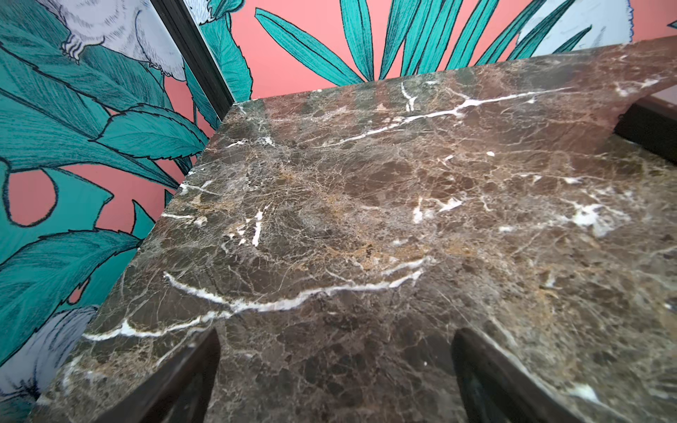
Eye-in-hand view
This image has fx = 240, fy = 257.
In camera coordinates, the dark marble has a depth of 21 cm.
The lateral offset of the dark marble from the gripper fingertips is 4 cm right.
